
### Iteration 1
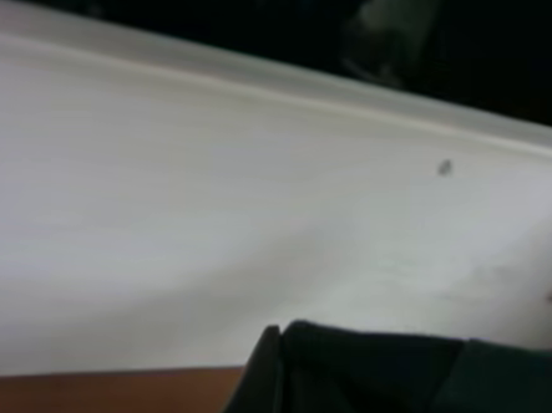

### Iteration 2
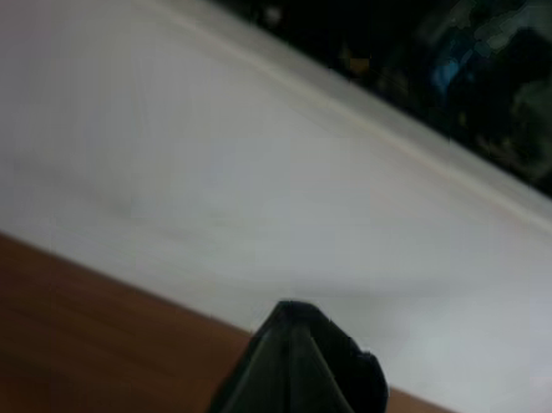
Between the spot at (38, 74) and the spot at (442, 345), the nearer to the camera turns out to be the spot at (38, 74).
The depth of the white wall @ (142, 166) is 484 millimetres.
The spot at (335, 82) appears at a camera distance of 424 millimetres.
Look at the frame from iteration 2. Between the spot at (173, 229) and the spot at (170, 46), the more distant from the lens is the spot at (173, 229).
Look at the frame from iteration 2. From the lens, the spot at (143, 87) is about 433 millimetres away.
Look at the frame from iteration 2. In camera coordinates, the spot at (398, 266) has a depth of 535 millimetres.
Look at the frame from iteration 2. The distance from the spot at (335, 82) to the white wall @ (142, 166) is 243 millimetres.
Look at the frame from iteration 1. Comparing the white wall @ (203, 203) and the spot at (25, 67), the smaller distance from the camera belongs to the spot at (25, 67).
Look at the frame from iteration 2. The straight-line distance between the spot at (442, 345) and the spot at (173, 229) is 439 millimetres.
